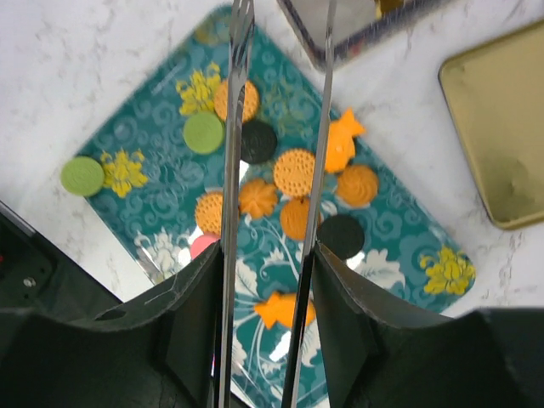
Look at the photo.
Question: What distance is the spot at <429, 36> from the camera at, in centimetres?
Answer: 32.1 centimetres

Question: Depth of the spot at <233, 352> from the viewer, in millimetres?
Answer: 365 millimetres

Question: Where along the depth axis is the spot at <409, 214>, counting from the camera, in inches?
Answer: 12.9 inches

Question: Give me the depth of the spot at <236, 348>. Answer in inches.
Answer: 14.3 inches

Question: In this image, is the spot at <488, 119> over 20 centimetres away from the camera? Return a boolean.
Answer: True

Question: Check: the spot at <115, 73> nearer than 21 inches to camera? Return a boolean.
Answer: True

